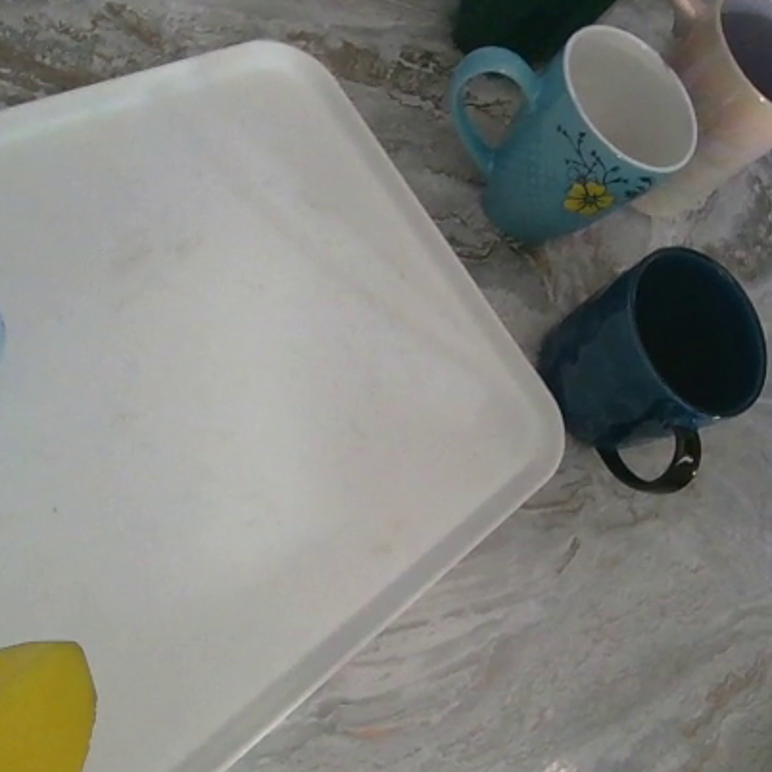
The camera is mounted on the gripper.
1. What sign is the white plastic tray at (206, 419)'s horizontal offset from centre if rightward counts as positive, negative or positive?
Negative.
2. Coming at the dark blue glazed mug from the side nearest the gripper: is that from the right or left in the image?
Left.
